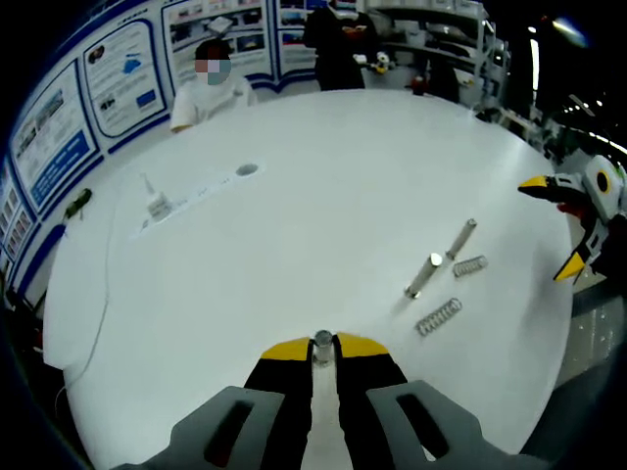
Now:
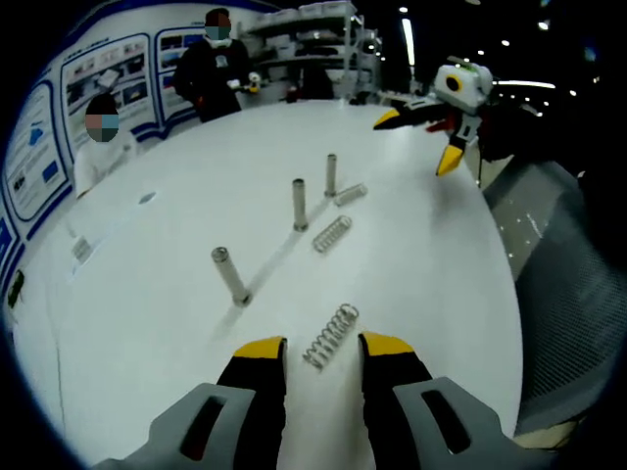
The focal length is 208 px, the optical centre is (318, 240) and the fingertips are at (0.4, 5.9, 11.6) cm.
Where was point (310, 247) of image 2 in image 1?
[413, 326]
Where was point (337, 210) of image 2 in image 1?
[453, 281]
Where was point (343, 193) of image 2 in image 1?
[464, 263]
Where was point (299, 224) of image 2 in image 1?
[412, 290]
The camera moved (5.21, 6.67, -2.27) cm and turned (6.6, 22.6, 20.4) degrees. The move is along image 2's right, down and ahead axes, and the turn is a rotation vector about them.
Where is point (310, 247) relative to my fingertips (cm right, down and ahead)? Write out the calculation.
Match in image 1: (413, 326)
Lens distortion: large, but it mostly cancels out here
With the camera's turn undone = (413, 326) rotated by (-6.6, -22.6, -20.4) degrees = (354, 321)
Parallax in y = 321 − 247 = 74 px
Pixels from centre = 321 − 240 = 81 px
Depth = (focal length × move down − pixels from centre × move ahead) / parallax = (208 × 6.67 − 81 × (-2.27)) / 74 = (1387.36 − (-183.87)) / 74 = 1571.23 / 74 = 21.2 cm
Right of the camera = (x − centre x) × depth / focal length = (310 − 318) × 21.2 / 208 = -0.8 cm
Down from the camera = (y − centre y) × depth / focal length = (247 − 240) × 21.2 / 208 = 0.7 cm
From the fingertips = (right, down, depth) − fingertips = (-0.8, 0.7, 21.2) − (0.4, 5.9, 11.6) = (-1.2, -5.2, 9.6) cm
Between the fingers? no
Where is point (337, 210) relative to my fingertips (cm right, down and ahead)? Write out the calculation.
Match in image 1: (453, 281)
Lens distortion: large, but it mostly cancels out here
With the camera's turn undone = (453, 281) rotated by (-6.6, -22.6, -20.4) degrees = (367, 268)
Parallax in y = 268 − 210 = 58 px
Pixels from centre = 268 − 240 = 28 px
Depth = (focal length × move down − pixels from centre × move ahead) / parallax = (208 × 6.67 − 28 × (-2.27)) / 58 = (1387.36 − (-63.56)) / 58 = 1450.92 / 58 = 25.0 cm
Right of the camera = (x − centre x) × depth / focal length = (337 − 318) × 25.0 / 208 = 2.3 cm
Down from the camera = (y − centre y) × depth / focal length = (210 − 240) × 25.0 / 208 = -3.6 cm
From the fingertips = (right, down, depth) − fingertips = (2.3, -3.6, 25.0) − (0.4, 5.9, 11.6) = (1.9, -9.5, 13.4) cm
Between the fingers? no
